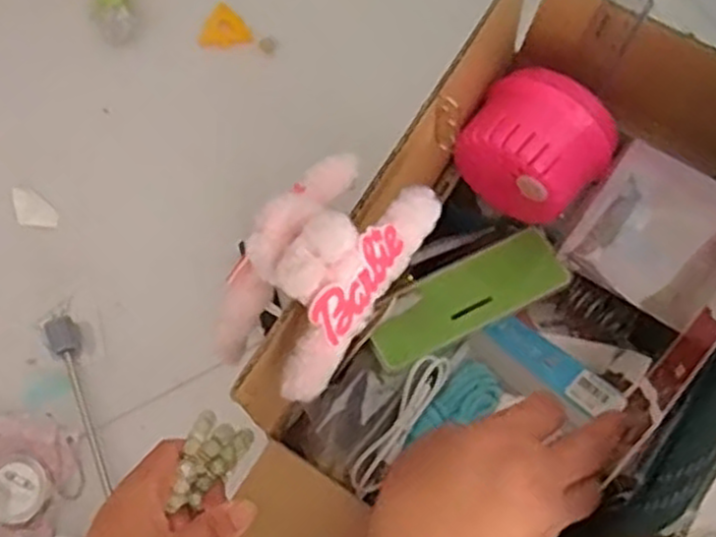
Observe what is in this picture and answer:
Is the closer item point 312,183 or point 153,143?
point 312,183

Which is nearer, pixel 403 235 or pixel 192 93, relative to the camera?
pixel 403 235

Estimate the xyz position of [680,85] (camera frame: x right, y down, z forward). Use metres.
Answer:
(0.170, -0.098, 0.431)

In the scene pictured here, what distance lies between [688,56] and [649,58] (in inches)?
0.71

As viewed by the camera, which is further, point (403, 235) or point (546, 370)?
point (546, 370)

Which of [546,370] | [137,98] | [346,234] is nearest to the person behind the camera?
[346,234]

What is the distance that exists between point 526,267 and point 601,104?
113mm

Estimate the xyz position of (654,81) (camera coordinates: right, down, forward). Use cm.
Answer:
(15.7, -10.1, 43.2)

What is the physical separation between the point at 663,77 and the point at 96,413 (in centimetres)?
46.6

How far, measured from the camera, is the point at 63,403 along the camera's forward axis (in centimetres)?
60.3

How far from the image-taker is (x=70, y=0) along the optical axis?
694mm

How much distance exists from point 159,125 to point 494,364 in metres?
0.388

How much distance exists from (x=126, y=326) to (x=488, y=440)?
372 millimetres

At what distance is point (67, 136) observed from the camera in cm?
68.3

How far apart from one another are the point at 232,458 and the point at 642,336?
0.271m

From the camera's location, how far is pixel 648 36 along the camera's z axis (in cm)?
39.8

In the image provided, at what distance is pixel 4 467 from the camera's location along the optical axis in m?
0.579

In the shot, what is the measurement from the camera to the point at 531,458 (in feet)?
1.211

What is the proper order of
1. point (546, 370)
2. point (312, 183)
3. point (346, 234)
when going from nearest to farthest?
point (346, 234)
point (312, 183)
point (546, 370)

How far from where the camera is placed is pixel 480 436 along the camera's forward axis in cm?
37.3

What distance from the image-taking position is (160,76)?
699 mm

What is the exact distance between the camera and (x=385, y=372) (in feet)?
1.640

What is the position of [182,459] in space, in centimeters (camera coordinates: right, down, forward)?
(-9.9, 10.8, 42.4)
